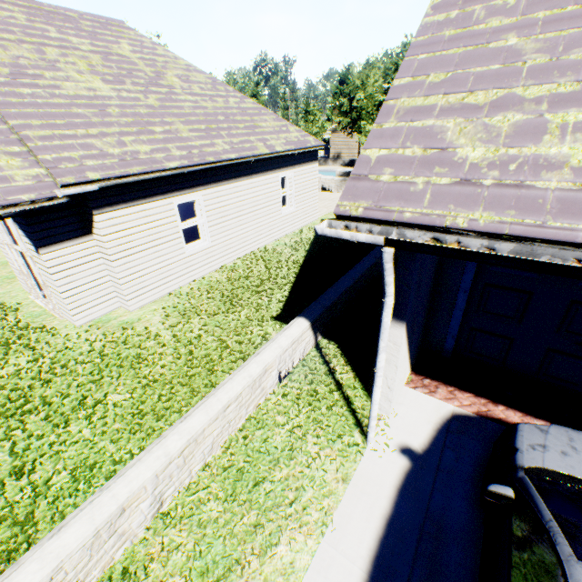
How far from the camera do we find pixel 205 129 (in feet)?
31.0

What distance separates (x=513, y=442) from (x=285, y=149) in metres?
11.2

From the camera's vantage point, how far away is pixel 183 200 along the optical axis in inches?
335

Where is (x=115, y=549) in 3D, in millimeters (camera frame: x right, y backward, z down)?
(-1979, -3289, 2924)

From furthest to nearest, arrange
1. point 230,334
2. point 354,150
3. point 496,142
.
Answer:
point 354,150 > point 230,334 > point 496,142

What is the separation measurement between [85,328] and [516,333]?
9387 millimetres

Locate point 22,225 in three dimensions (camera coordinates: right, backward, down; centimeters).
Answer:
(-596, -646, -144)

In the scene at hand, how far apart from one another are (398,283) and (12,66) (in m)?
10.1

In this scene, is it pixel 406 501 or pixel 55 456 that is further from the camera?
pixel 55 456

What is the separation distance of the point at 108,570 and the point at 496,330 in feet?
21.2

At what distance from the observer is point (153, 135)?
803cm

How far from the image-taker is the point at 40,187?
19.7 ft

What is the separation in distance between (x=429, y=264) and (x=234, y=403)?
363 centimetres

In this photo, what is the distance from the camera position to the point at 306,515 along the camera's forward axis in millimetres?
3641

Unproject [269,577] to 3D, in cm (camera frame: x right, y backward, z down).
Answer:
(-23, -315, 310)

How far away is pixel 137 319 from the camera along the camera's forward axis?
25.3ft

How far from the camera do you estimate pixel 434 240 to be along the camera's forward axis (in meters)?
2.52

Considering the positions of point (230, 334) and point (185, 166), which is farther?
point (185, 166)

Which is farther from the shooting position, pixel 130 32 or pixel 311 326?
pixel 130 32

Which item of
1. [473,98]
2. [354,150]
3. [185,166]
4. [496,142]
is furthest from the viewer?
[354,150]

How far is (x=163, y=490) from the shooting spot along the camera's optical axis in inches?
145

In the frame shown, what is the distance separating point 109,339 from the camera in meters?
7.02

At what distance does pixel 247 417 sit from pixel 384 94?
1775 cm
